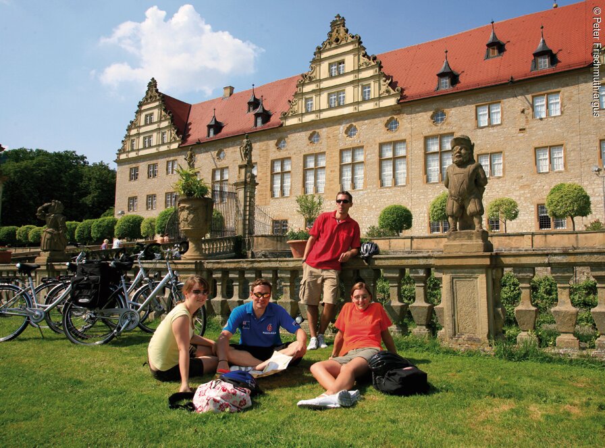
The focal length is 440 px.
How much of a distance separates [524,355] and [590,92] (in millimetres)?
22790

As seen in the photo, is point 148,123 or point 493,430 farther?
point 148,123

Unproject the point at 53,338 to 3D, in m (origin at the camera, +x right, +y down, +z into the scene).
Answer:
(-3.42, 1.57, 6.08)

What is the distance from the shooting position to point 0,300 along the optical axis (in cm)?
653

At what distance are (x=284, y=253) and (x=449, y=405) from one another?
16.8 m

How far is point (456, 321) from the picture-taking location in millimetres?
4785

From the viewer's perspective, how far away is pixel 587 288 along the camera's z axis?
1159cm

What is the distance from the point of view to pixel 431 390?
345cm

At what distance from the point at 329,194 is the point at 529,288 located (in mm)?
25190

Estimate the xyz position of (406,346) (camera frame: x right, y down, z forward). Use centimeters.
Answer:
(115, 135, 488)

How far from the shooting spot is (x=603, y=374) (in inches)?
150

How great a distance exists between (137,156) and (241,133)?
39.3 feet

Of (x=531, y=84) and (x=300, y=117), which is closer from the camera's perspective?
(x=531, y=84)

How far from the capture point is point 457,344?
4719 millimetres

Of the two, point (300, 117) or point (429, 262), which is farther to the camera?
point (300, 117)

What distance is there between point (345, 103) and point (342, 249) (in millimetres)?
25481

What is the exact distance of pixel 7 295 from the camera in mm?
6633

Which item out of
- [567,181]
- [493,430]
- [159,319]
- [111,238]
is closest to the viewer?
[493,430]

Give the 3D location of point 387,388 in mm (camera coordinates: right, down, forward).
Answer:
(651, 1266, 3398)

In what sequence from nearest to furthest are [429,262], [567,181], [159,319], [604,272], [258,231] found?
[604,272]
[429,262]
[159,319]
[567,181]
[258,231]

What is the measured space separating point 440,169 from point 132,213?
27719 millimetres

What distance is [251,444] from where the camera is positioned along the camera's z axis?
8.32 feet

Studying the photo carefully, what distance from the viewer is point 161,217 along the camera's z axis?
3172cm
